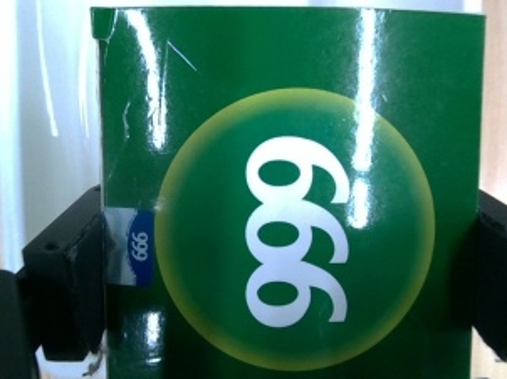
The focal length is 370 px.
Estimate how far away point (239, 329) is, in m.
0.076
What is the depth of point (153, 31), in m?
0.071
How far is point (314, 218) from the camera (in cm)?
7.4
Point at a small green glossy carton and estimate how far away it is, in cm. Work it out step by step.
Position in the image: (291, 114)
Edge pixels: (105, 191), (476, 194)
Apparent size = √((476 − 105)² + (194 − 191)²) = 371 px
Physical size ≈ 7.7 cm
Depth = focal length × physical size / apparent size = 370 × 7.7 / 371 = 7.7 cm
